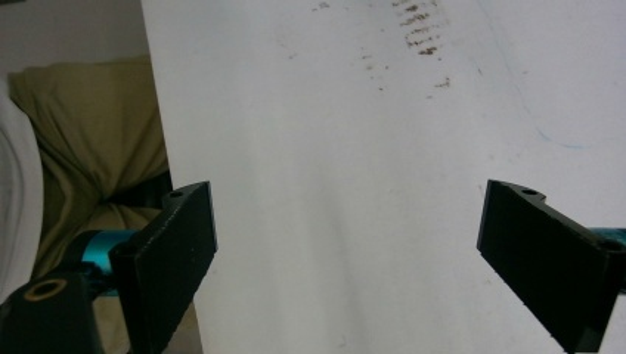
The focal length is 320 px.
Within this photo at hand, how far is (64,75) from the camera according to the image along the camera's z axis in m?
0.400

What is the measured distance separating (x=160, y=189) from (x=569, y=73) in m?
0.517

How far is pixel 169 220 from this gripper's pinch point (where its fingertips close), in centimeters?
5.7

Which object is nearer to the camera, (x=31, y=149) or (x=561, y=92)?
(x=561, y=92)

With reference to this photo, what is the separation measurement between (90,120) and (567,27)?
517 mm

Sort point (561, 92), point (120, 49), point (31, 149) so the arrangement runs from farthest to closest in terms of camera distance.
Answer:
1. point (120, 49)
2. point (31, 149)
3. point (561, 92)

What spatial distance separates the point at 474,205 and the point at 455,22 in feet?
0.538

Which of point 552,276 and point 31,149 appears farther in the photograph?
point 31,149

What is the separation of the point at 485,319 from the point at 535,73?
207 millimetres

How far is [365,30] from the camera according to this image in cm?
28.5

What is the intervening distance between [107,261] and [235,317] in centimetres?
19.1

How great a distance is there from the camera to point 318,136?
0.265 m

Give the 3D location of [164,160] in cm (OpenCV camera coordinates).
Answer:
(-21.2, -2.4, 46.0)

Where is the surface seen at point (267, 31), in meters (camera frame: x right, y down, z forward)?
(-0.040, -0.130, 0.287)

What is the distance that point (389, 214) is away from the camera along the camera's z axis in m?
0.249

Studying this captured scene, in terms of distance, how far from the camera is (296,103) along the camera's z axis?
0.271 meters

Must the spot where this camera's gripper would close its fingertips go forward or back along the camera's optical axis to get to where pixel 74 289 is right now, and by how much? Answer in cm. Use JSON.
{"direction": "back", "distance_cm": 5.6}

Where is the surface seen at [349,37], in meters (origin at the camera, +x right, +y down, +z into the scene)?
(0.033, -0.123, 0.284)

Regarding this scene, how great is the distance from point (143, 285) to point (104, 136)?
1.368ft

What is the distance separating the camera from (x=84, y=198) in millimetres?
403

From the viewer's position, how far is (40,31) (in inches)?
40.97

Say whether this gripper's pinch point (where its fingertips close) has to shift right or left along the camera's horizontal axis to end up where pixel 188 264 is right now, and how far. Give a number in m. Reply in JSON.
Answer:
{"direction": "left", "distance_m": 0.040}

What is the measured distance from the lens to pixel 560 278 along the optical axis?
0.231 ft

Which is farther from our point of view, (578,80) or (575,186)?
(578,80)

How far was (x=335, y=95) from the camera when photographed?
272 mm

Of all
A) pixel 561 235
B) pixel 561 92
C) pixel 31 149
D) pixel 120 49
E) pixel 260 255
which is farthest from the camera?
pixel 120 49

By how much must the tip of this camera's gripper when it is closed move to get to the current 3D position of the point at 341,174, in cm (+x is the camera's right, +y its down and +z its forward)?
(1.5, -0.8, 14.5)
